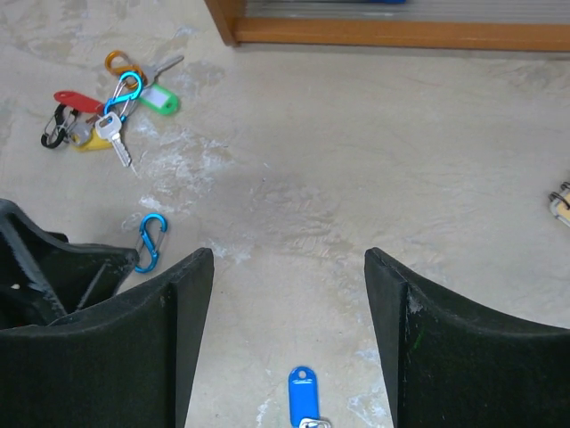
Q1. Which of the two, the blue clip at (145, 241) or the blue plastic tag, is closer to the gripper's fingertips right now?
A: the blue plastic tag B: the blue clip
A1. A

Q2. Quick check: is the red clip at (74, 100) left or right of the hand in the frame?
A: right B: left
A2. B

Q3. gripper goes 30 centimeters forward, fingertips past the red clip at (74, 100)?
A: No B: Yes
A3. B

Q4. Regarding the picture, is the red clip at (74, 100) down or up from the blue clip at (145, 241)?
A: up B: down
A4. A

